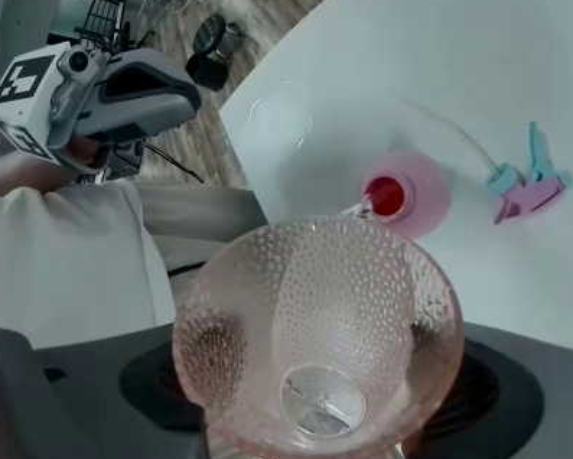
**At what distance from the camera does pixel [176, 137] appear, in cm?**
About 199.1 centimeters from the camera.

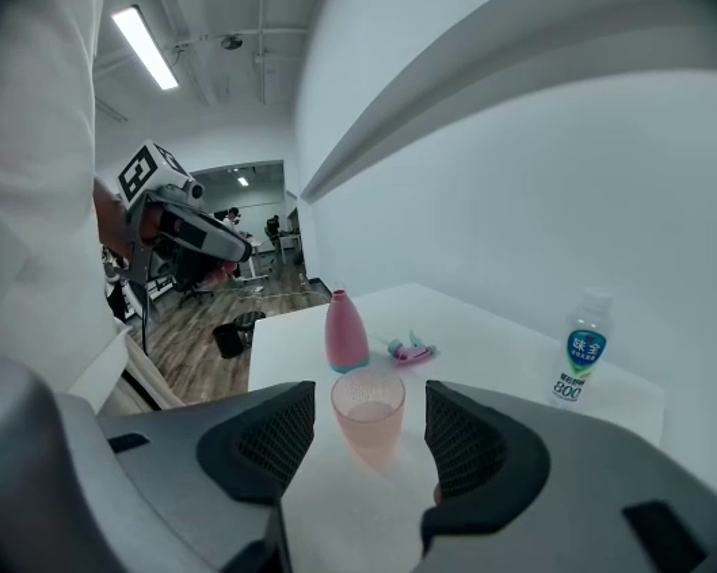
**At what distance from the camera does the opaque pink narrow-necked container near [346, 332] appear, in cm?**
About 35.7 centimeters from the camera.

